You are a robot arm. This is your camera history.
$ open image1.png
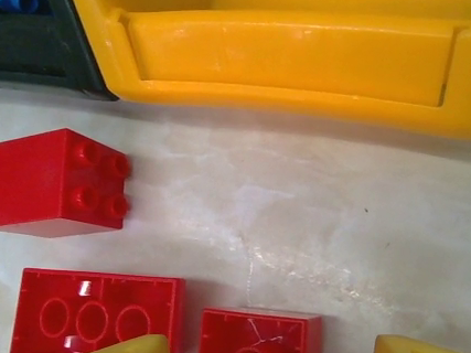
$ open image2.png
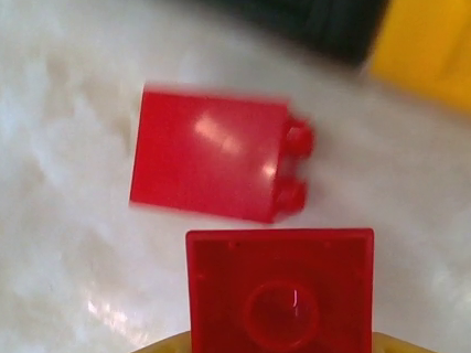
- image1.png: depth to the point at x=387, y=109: 10.9 centimeters.
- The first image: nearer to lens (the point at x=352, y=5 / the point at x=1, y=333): The point at x=352, y=5.
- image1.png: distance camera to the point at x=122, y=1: 13.5 centimeters.
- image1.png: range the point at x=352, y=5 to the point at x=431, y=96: 6.5 centimeters.
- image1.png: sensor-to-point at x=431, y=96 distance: 10.2 centimeters.
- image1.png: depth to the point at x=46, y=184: 15.2 centimeters.
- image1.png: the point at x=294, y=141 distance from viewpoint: 15.3 centimeters.
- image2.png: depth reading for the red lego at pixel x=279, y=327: 7.1 centimeters.
